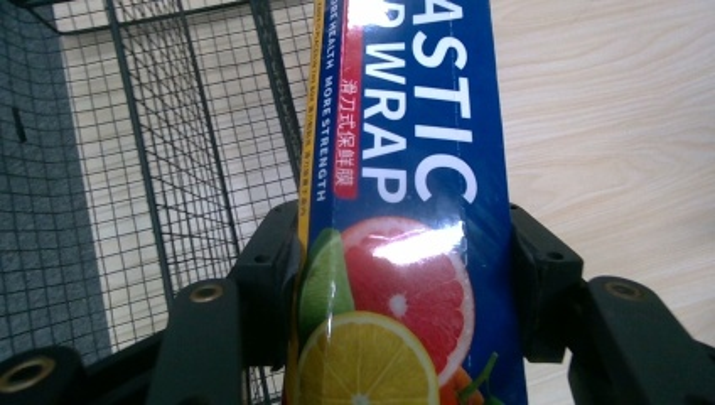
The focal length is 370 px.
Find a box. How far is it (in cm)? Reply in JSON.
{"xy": [405, 336], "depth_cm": 7.4}
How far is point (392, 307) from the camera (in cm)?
7.6
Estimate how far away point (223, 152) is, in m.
0.326
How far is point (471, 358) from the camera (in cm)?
7.4
